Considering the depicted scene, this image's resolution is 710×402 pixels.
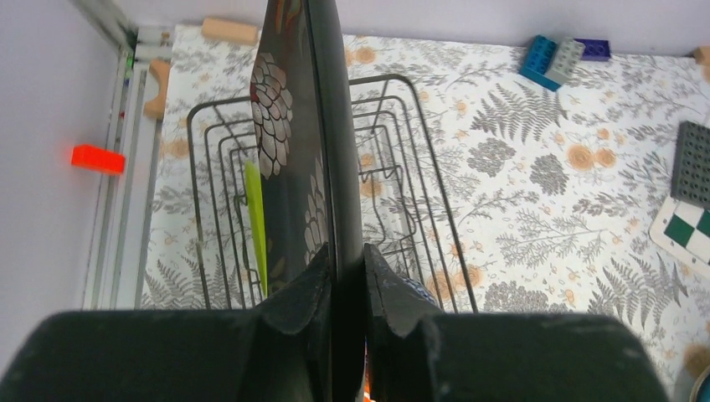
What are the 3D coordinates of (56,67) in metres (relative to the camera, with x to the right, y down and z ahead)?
(-0.344, -0.157, 0.408)

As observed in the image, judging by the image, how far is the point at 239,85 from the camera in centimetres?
50.6

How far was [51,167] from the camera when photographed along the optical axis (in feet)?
1.332

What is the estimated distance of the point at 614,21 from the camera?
1.704 ft

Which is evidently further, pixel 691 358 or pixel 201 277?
pixel 691 358

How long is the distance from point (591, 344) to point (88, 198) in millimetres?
578

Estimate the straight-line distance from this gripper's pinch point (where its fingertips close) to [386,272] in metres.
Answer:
0.045

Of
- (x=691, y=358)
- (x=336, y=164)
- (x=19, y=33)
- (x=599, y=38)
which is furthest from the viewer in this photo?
(x=599, y=38)

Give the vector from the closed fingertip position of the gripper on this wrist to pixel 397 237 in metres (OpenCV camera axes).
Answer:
(0.056, 0.025, 0.332)

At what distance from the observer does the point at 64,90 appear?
42.2 cm

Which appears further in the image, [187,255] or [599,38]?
[599,38]

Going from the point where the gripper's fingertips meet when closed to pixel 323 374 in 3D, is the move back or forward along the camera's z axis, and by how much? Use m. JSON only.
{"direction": "back", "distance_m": 0.069}

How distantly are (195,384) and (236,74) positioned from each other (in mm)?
543

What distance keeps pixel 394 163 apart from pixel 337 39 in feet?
1.304

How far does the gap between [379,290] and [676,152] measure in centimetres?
66.9

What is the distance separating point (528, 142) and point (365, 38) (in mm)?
288

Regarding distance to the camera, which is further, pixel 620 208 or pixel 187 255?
pixel 620 208

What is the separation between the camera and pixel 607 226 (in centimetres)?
51.2

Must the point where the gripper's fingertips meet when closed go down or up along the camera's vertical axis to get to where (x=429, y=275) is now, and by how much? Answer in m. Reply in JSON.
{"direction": "down", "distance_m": 0.075}

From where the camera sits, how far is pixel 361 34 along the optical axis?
54.1cm

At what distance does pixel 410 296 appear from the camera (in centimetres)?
8.8

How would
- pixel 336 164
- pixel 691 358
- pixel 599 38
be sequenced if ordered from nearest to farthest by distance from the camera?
pixel 336 164 < pixel 691 358 < pixel 599 38

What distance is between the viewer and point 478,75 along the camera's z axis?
0.543m

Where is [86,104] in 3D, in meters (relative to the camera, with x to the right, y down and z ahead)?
(-0.349, -0.130, 0.460)

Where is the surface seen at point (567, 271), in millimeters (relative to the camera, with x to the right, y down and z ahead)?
(291, 92, 493)

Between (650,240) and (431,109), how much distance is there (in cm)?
36.9

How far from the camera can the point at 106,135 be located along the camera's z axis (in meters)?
0.501
